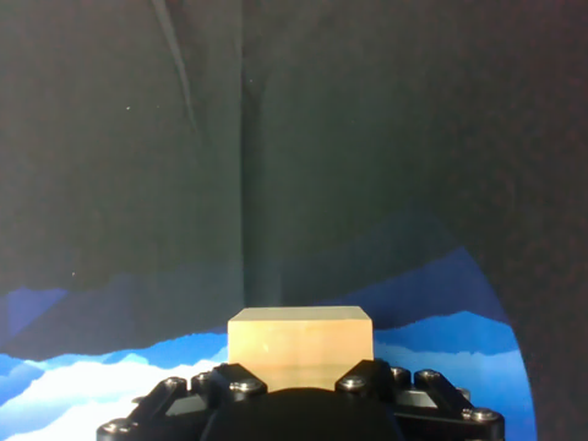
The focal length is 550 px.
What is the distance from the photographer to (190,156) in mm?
322

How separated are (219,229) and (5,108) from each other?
0.14 meters

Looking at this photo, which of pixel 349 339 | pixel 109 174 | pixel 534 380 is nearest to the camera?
pixel 349 339

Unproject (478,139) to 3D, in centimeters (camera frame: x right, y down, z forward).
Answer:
(10.6, -4.7, 31.5)

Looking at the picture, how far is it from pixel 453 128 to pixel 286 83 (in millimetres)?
101

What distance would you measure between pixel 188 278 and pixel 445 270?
0.14 metres

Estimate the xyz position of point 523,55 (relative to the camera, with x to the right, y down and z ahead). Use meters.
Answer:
(0.133, -0.096, 0.318)

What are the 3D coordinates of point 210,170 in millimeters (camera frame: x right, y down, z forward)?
(-48, -29, 321)

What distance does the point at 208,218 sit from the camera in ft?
1.04

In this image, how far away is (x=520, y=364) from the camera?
0.30m

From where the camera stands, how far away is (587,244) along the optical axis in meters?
0.31

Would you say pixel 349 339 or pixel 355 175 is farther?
pixel 355 175

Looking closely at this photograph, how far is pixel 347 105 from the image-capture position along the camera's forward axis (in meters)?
0.32

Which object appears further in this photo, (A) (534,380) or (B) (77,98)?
(B) (77,98)

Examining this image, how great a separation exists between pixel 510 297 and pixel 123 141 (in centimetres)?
23.7

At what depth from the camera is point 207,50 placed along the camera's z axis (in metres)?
0.33

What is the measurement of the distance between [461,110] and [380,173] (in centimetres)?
5.9

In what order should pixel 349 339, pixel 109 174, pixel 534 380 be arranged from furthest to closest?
pixel 109 174, pixel 534 380, pixel 349 339

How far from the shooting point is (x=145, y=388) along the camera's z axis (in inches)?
12.19

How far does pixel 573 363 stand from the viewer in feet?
0.99

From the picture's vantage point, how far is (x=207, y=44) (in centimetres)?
32.8

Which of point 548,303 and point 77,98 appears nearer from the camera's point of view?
point 548,303

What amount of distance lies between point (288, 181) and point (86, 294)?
0.13 meters
